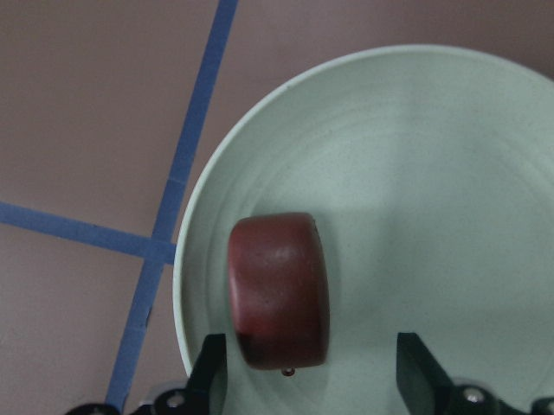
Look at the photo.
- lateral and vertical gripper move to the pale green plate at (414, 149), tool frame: right 2.0 inches, then up 3.2 inches
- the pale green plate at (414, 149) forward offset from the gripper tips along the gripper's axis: 1.3 inches
